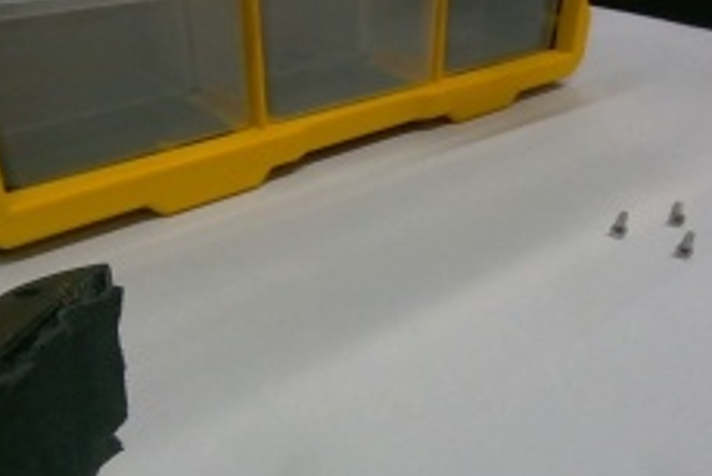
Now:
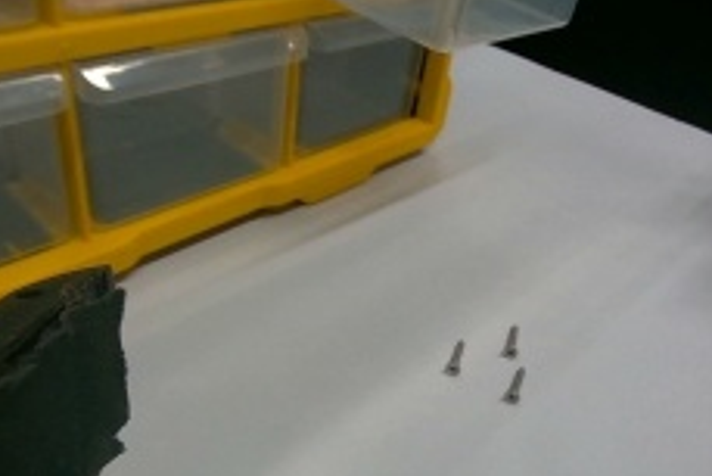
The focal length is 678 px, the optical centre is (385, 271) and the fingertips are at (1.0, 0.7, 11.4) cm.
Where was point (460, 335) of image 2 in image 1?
[622, 208]
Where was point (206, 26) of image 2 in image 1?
out of view
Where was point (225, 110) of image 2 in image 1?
[373, 43]
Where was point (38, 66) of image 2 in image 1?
out of view
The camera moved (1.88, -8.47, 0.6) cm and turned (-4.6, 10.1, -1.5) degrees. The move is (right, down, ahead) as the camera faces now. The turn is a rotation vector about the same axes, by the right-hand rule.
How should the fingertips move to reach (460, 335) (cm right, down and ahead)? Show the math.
Match in image 1: (622, 208)
Lens distortion: small
Corrected for the turn = (622, 208) rotated by (4.6, -10.1, 1.5) degrees = (498, 161)
Parallax in y = 161 − 335 = -174 px
Pixels from centre = 161 − 271 = -110 px
Depth = (focal length × move down − pixels from centre × move ahead) / parallax = (678 × (-8.47) − (-110) × 0.6) / (-174) = (-5742.66 − (-66)) / (-174) = -5676.66 / (-174) = 32.6 cm
Right of the camera = (x − centre x) × depth / focal length = (460 − 385) × 32.6 / 678 = 3.6 cm
Down from the camera = (y − centre y) × depth / focal length = (335 − 271) × 32.6 / 678 = 3.1 cm
From the fingertips = (right, down, depth) − fingertips = (3.6, 3.1, 32.6) − (1.0, 0.7, 11.4) = (2.6, 2.4, 21.2) cm
Would the fingertips close on that exact spot? no
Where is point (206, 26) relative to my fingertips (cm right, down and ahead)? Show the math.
Match in image 1: out of view, so can't triangulate
Depth ≈ 29.3 cm
Right of the camera = (x − centre x) × depth / focal length = (206 − 385) × 29.3 / 678 = -7.7 cm
Down from the camera = (y − centre y) × depth / focal length = (26 − 271) × 29.3 / 678 = -10.6 cm
From the fingertips = (right, down, depth) − fingertips = (-7.7, -10.6, 29.3) − (1.0, 0.7, 11.4) = (-8.7, -11.3, 17.9) cm
Would the fingertips close on that exact spot? no
